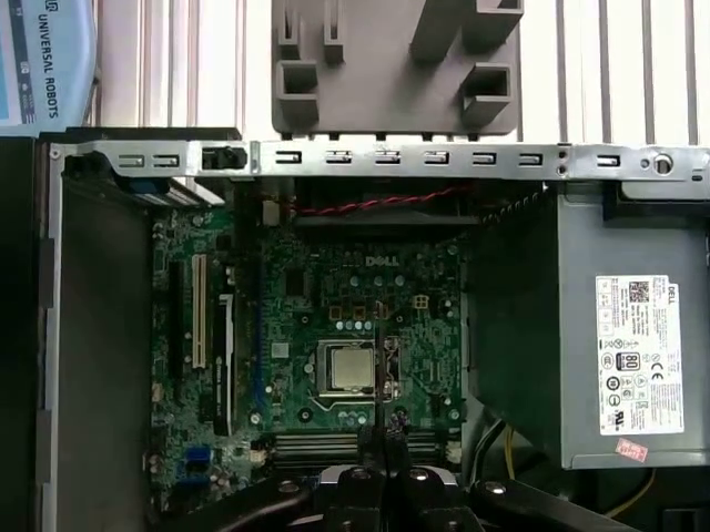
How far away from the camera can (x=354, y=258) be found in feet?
1.15

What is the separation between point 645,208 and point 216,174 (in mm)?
199

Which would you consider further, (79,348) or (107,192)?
(107,192)

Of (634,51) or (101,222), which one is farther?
(634,51)

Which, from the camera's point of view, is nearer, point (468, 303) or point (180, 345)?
point (180, 345)

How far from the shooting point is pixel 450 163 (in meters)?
0.20

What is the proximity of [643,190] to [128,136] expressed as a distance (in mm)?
254

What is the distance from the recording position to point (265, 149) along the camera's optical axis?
19.3 cm

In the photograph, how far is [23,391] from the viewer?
0.18 meters

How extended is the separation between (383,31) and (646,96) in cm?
23.8

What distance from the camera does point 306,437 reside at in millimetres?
343

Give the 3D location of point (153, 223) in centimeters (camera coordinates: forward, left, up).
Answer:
(34.5, 15.9, 3.8)

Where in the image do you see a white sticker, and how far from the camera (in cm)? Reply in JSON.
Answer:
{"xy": [639, 353], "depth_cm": 21.4}

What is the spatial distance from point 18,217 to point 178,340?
168mm

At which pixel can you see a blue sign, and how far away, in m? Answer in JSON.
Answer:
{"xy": [40, 65], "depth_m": 0.325}

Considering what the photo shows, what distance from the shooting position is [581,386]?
0.21 metres

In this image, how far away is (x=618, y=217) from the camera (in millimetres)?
215

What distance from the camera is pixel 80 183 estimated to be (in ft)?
0.85

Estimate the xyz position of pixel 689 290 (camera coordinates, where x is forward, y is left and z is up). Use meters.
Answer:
(0.216, -0.166, -0.010)

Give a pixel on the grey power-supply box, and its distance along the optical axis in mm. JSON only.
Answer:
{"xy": [656, 238], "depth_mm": 216}

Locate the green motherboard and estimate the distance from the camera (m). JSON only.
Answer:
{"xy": [298, 323], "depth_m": 0.347}
